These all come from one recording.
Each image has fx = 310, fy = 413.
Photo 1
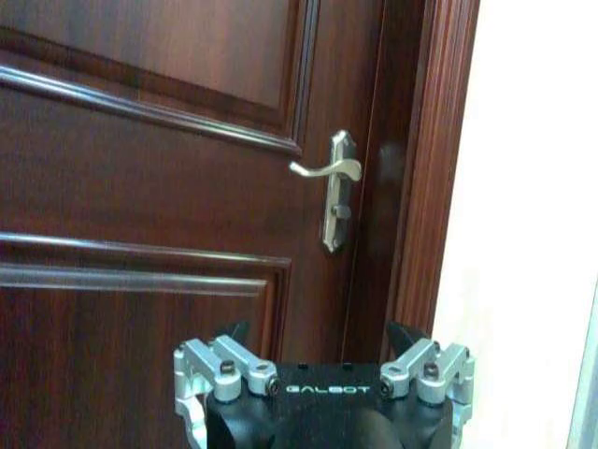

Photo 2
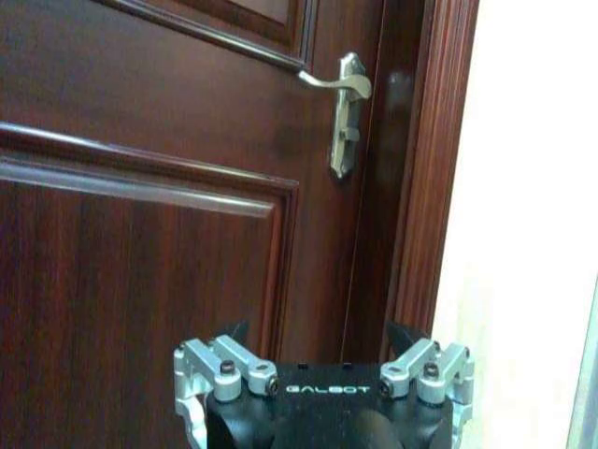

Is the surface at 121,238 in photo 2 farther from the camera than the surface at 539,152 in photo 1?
nope
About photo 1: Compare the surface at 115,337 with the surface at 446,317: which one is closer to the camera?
the surface at 115,337
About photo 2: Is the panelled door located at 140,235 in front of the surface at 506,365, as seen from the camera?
yep
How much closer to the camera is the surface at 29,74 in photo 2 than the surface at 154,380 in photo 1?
8.5 cm
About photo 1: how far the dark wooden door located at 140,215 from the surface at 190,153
roughly 8.9 cm
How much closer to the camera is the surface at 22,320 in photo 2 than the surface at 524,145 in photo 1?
16.3 cm
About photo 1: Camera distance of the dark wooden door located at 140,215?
roughly 40.1 cm
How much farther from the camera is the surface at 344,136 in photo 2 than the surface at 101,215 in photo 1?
9.4 cm
